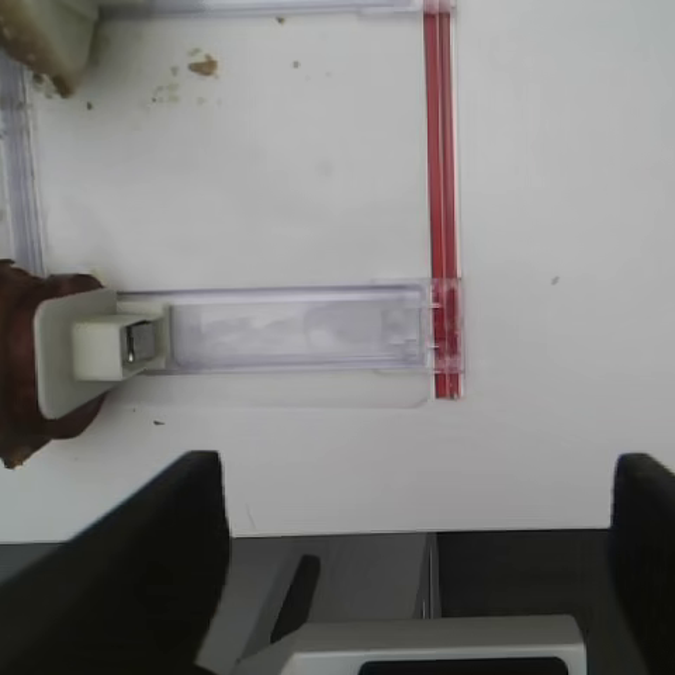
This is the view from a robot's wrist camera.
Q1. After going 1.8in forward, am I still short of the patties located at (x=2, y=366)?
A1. Yep

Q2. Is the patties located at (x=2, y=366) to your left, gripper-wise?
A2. Yep

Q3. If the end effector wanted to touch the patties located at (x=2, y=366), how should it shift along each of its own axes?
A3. 5.2in left, 0.8in down, 3.9in forward

